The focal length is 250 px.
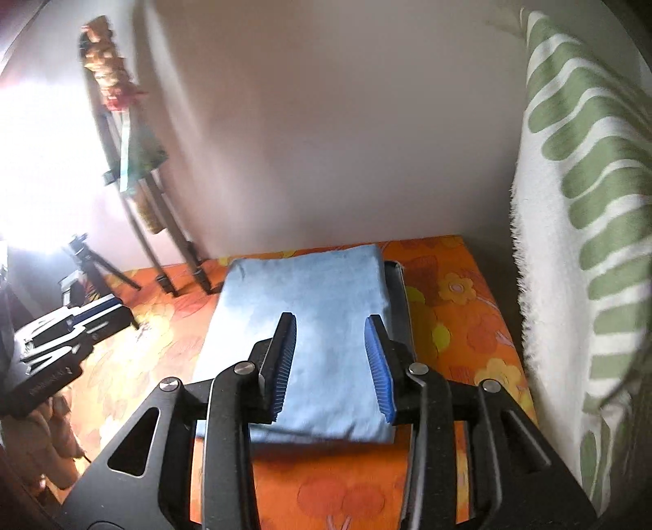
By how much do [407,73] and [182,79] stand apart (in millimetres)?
294

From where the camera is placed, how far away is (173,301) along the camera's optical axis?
395 mm

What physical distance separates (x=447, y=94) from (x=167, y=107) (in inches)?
15.06

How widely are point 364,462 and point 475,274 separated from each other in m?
0.297

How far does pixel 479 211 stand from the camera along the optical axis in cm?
35.7

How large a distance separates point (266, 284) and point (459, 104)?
35.9 cm

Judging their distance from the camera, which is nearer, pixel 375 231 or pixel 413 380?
pixel 413 380

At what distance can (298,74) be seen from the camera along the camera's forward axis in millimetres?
248

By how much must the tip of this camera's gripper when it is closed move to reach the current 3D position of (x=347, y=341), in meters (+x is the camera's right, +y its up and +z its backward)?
(0.021, -0.049, -0.124)

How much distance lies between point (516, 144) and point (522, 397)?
1.121ft

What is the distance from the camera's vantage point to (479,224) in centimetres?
37.3

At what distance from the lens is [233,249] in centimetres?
44.3

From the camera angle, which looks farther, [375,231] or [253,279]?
[375,231]

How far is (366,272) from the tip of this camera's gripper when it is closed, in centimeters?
17.8

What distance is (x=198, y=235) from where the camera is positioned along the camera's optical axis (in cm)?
42.1

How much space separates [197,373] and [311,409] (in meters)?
0.148

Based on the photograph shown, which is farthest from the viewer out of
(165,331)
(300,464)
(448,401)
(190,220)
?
(190,220)

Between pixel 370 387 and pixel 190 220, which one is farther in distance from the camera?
pixel 190 220

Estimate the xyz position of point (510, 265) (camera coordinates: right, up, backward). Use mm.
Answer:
(375, -14, -415)

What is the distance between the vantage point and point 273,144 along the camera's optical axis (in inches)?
12.34

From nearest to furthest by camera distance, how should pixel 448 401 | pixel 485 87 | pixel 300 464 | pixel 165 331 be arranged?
pixel 448 401 < pixel 300 464 < pixel 485 87 < pixel 165 331

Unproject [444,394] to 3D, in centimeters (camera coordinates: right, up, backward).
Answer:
(3.5, -4.0, -6.2)

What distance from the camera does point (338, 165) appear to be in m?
0.332

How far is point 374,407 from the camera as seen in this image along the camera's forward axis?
19.1cm

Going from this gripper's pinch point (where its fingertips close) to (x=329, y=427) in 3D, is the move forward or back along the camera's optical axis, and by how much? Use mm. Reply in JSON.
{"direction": "forward", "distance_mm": 58}

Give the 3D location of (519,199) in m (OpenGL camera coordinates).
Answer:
(0.266, 0.081, -0.266)

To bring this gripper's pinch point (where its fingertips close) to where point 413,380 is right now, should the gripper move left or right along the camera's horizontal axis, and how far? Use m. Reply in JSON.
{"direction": "right", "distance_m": 0.027}
